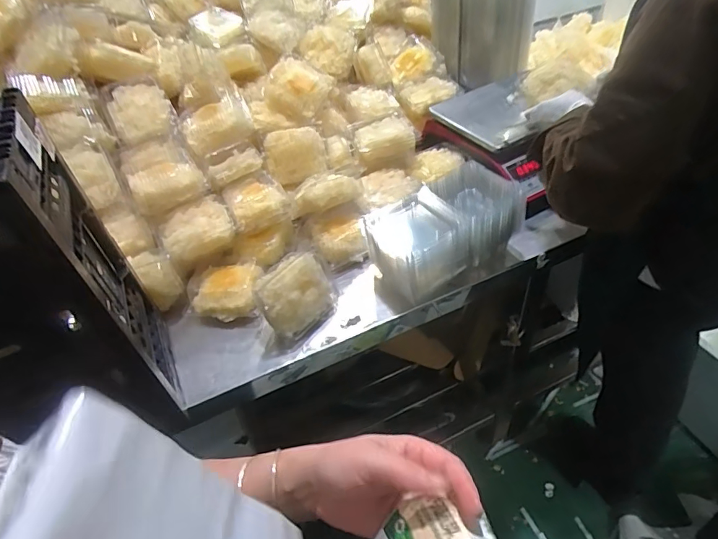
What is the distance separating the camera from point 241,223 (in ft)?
2.62

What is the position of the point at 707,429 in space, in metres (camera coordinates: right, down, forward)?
(0.947, 0.433, 1.250)

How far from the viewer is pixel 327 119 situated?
1009 millimetres

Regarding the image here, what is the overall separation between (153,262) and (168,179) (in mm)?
140

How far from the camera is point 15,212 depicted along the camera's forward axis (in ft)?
1.24

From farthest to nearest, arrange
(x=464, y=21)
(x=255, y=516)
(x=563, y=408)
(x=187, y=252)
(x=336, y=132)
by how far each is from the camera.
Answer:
(x=563, y=408)
(x=464, y=21)
(x=336, y=132)
(x=187, y=252)
(x=255, y=516)

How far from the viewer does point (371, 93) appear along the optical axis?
3.645 ft

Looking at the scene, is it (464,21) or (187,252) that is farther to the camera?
(464,21)

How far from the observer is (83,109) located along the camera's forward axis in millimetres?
804

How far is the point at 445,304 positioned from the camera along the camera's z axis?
0.77 metres

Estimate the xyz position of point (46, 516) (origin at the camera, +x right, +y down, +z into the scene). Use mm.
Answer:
(-112, 88, 166)

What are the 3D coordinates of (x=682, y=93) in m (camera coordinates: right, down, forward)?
(0.331, -0.180, 0.475)

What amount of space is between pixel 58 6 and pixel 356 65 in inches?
24.18

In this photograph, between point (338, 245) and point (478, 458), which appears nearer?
point (338, 245)

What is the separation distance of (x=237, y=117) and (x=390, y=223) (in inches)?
13.69

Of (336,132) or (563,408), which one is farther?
(563,408)

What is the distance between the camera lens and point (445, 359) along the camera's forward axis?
129.8 centimetres

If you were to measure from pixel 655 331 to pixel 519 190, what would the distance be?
376mm

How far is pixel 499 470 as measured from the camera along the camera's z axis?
1.31 meters

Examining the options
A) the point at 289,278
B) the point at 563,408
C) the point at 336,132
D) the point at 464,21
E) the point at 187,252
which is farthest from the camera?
the point at 563,408

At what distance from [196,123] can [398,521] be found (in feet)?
2.48

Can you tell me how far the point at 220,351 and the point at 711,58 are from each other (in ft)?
2.31

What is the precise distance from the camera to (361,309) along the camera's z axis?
0.74 m
